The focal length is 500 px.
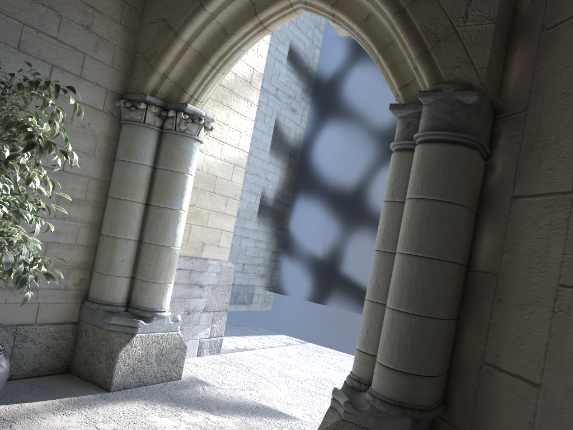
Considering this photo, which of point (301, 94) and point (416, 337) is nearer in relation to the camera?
point (416, 337)

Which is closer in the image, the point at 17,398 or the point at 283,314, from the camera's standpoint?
the point at 17,398

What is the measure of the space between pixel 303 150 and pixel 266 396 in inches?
89.6

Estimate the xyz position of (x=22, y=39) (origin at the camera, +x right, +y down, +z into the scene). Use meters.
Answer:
(-1.34, -1.01, 2.51)

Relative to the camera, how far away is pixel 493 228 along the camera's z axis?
2076 millimetres

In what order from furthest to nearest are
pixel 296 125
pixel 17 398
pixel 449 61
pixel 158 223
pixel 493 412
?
pixel 296 125 > pixel 158 223 > pixel 17 398 > pixel 449 61 > pixel 493 412

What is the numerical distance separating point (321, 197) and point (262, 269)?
882mm

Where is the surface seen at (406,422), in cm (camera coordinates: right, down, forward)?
(47, 72, 194)

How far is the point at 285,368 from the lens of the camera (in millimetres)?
4140

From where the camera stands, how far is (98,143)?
9.74 ft

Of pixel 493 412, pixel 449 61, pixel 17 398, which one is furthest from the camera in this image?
pixel 17 398

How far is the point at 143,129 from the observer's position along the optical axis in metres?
2.99

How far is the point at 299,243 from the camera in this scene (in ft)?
14.7

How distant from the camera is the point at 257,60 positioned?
411 cm

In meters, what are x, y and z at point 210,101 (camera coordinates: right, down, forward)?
(-0.57, -1.02, 3.72)

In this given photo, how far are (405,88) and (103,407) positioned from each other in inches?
86.2

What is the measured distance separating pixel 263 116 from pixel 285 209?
3.30 metres

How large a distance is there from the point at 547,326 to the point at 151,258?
2.17 m

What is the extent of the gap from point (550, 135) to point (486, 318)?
0.75 m

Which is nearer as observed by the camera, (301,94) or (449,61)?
(449,61)

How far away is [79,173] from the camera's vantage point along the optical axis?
2.89 m

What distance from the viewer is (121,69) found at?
303cm

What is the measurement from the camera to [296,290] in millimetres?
9312
